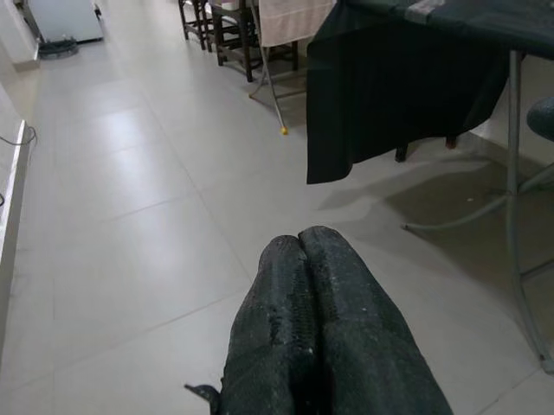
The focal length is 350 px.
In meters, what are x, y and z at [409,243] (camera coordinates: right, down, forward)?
(0.401, 0.108, 1.120)

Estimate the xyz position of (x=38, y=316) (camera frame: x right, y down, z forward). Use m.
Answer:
(-0.664, 0.291, 0.964)

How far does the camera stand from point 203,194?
1.360 meters

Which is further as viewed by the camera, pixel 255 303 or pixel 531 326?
pixel 531 326

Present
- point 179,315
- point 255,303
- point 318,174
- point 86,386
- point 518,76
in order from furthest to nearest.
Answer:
point 318,174 → point 179,315 → point 86,386 → point 518,76 → point 255,303

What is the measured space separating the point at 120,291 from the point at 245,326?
1074 millimetres

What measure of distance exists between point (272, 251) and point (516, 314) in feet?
3.490

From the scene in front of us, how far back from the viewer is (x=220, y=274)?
3.456ft

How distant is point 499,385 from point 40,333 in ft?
3.724

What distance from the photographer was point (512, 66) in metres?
0.630

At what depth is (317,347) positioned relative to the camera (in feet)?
0.204

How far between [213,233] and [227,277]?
20.7cm

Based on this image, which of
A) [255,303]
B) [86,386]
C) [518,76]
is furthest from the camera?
[86,386]

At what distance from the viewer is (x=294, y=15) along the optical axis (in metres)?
1.258

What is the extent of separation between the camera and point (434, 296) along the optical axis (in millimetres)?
959

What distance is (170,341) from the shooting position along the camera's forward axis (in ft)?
2.936

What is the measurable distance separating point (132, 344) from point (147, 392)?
134 millimetres

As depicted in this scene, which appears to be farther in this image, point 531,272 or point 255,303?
point 531,272

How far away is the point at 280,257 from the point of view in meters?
0.080

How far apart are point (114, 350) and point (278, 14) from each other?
1.163 metres

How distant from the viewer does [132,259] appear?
111.0 centimetres

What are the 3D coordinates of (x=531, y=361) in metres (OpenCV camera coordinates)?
(0.585, 0.358, 0.836)

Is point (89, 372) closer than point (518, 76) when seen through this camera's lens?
No
